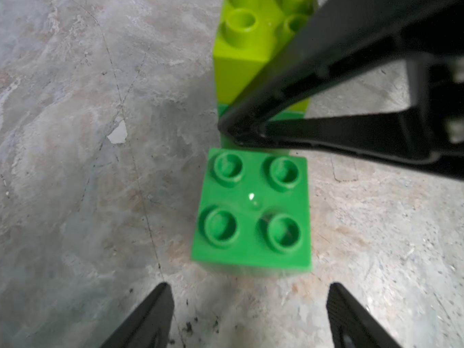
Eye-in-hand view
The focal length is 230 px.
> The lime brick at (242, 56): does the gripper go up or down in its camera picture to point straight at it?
Up
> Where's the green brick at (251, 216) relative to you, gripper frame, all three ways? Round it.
0 cm right, 5 cm up and 2 cm back
